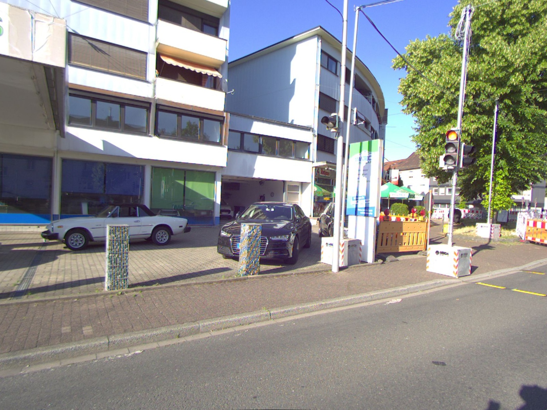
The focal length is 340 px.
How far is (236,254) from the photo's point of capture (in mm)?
6582

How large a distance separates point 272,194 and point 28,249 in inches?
639

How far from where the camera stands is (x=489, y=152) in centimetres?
1524

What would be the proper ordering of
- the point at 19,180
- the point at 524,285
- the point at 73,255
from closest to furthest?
the point at 524,285 → the point at 73,255 → the point at 19,180

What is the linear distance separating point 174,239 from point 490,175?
15390 millimetres

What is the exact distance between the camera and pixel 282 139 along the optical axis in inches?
911

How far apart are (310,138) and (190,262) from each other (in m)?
15.5

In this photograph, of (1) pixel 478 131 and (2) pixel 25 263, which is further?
(1) pixel 478 131

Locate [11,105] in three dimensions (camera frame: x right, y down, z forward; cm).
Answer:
(-799, -291, 1031)

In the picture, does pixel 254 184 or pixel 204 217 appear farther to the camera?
pixel 254 184

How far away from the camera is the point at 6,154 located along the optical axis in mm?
13599

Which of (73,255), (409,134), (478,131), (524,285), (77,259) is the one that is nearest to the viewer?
(524,285)

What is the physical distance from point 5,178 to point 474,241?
63.0 feet

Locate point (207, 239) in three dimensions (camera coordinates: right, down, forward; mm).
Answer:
(-2275, 1139, 11627)

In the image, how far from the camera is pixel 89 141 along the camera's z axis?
14418mm

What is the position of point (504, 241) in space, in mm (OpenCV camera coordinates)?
(9684, 1474, 14028)

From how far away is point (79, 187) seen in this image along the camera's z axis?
49.0 ft

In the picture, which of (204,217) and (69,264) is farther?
(204,217)

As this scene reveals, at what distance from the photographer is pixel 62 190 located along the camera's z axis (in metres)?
14.6

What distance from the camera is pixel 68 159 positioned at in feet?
48.2

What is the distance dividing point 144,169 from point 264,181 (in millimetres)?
9752

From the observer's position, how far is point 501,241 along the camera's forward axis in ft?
46.5

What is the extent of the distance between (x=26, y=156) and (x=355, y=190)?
13437 millimetres
